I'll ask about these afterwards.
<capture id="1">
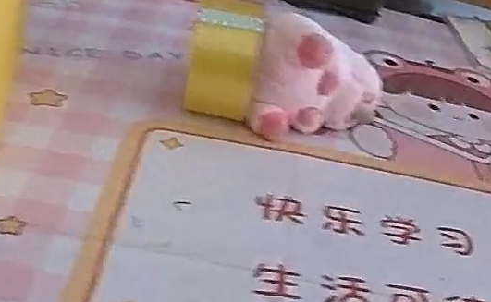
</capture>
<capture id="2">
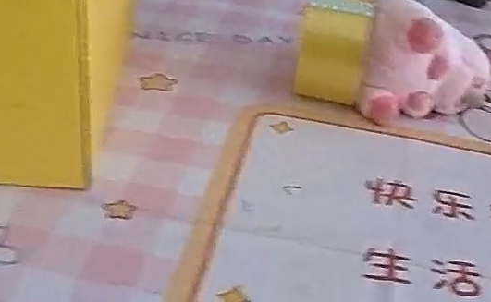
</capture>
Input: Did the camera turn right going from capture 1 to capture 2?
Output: no
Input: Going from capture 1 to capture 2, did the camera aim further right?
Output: no
